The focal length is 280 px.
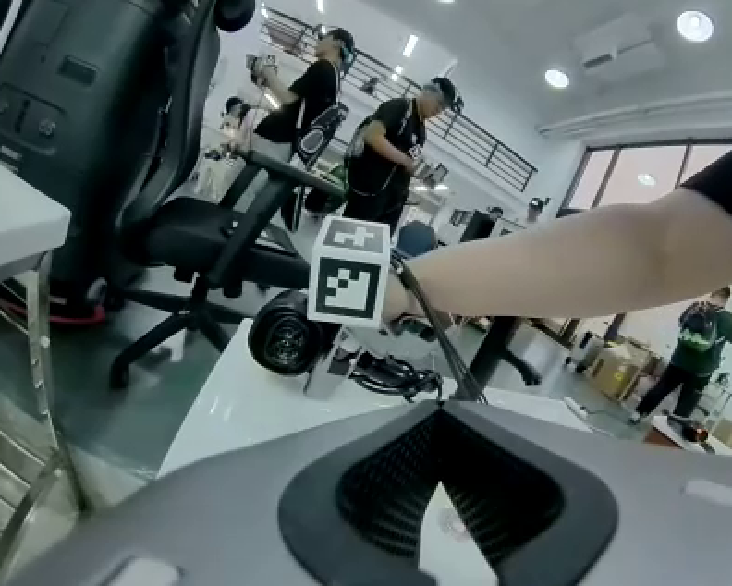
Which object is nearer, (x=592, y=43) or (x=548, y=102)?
(x=592, y=43)

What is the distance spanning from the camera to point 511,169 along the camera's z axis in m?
5.299

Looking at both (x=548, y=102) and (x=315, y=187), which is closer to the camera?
(x=315, y=187)

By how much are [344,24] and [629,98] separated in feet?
18.311

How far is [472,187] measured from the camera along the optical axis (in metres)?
5.383

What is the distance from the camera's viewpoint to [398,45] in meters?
4.379

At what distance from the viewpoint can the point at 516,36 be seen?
10.553 ft

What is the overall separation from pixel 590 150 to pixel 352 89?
5.245m

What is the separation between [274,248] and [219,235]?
15.2 centimetres

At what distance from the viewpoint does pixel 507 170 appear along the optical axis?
5.314 meters

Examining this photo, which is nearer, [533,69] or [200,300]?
[200,300]

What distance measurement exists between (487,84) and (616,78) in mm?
2692

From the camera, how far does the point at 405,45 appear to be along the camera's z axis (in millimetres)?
4366

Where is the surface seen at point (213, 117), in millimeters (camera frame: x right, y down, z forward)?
(-2011, -2116, 3056)

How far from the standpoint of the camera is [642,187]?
3042mm

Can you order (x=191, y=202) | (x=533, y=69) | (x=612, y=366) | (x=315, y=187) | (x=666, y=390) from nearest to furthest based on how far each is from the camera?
(x=315, y=187)
(x=191, y=202)
(x=666, y=390)
(x=612, y=366)
(x=533, y=69)

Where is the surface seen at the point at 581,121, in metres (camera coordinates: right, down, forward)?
(4.106, -3.453, 3.839)

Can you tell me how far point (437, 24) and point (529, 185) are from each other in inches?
157.19

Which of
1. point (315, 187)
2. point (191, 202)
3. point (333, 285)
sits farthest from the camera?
point (191, 202)

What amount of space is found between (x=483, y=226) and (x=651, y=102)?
154.52 inches

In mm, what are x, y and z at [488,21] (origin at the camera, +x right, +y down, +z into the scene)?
(1836, -4717, 3217)

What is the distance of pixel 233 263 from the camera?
654mm

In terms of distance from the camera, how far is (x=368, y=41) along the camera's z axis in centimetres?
437.1
